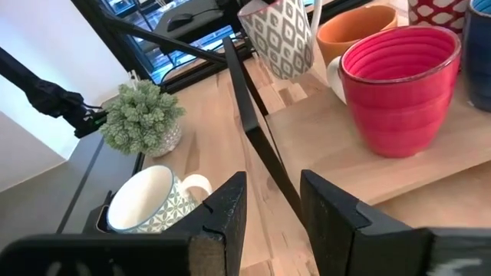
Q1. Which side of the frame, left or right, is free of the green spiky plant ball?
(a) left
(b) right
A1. (b) right

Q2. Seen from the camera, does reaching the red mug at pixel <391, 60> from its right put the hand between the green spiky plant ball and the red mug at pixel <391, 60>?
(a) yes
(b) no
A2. (b) no

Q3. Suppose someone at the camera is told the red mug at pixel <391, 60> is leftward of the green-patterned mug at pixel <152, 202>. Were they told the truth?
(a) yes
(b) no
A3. (b) no

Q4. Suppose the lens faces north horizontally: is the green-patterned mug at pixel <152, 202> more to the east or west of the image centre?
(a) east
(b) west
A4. (b) west

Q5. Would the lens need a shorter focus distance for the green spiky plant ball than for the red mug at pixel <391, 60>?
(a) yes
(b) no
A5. (b) no

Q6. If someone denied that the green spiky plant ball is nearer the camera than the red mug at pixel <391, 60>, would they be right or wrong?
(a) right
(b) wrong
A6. (a) right

